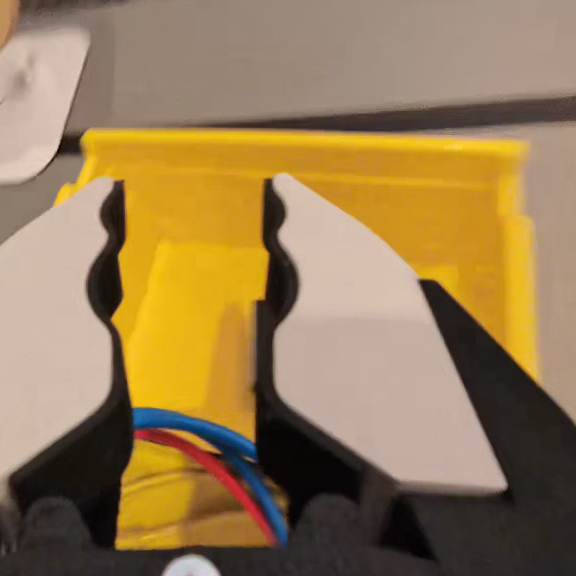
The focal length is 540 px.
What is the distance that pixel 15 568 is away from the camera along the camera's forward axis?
0.05 m

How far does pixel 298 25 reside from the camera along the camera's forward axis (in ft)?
1.39

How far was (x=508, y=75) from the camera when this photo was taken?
378 mm

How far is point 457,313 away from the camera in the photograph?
95 mm

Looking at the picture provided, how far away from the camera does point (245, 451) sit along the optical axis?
22.1 cm

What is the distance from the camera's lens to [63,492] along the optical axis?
2.74 inches

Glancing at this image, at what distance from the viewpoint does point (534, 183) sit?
1.139ft

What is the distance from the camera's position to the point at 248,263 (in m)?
0.34

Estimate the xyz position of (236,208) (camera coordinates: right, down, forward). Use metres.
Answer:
(-0.033, -0.048, 0.311)

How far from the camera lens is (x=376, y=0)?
42.0 cm
